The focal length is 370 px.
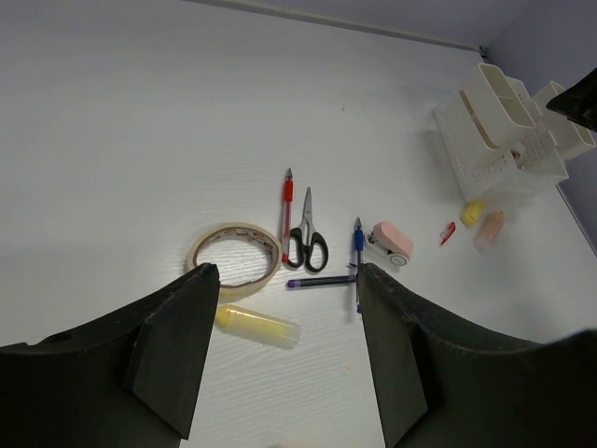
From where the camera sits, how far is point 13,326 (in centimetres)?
29.6

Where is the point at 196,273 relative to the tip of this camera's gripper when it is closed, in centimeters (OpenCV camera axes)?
(-3.1, -0.1, -2.2)

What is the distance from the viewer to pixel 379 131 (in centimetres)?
58.0

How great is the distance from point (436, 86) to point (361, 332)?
52.6 centimetres

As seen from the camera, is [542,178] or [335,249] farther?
[542,178]

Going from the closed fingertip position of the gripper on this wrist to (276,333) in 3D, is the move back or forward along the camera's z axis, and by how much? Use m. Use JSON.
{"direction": "forward", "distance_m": 0.222}

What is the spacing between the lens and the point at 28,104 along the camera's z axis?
377 mm

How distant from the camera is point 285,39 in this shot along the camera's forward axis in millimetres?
588

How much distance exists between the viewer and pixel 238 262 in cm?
39.7

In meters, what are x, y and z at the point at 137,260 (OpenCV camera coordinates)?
(-0.160, 0.031, 0.356)

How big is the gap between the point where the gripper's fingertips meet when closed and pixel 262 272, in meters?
0.26

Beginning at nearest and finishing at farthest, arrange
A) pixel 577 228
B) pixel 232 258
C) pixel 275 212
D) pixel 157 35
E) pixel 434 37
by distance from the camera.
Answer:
pixel 232 258
pixel 275 212
pixel 157 35
pixel 577 228
pixel 434 37

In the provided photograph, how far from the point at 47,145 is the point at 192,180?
14.6cm

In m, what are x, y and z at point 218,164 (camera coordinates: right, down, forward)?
(-0.099, -0.078, 0.439)

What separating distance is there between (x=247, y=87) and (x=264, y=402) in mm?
402

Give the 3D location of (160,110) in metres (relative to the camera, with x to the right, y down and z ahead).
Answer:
(-0.169, -0.143, 0.438)

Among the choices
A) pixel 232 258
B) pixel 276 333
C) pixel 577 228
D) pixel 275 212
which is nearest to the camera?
pixel 276 333

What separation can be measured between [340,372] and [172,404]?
0.32m

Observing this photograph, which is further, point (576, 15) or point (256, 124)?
point (576, 15)

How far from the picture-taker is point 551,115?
22.92 inches

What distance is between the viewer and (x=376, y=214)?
1.656 ft

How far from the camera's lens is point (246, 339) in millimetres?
366

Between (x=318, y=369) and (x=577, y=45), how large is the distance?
823mm

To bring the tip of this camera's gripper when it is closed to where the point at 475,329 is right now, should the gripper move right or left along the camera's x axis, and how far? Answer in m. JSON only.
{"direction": "right", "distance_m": 0.044}

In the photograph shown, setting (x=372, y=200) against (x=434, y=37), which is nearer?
(x=372, y=200)

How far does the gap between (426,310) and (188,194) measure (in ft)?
1.17

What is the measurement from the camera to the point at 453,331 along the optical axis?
0.252 ft
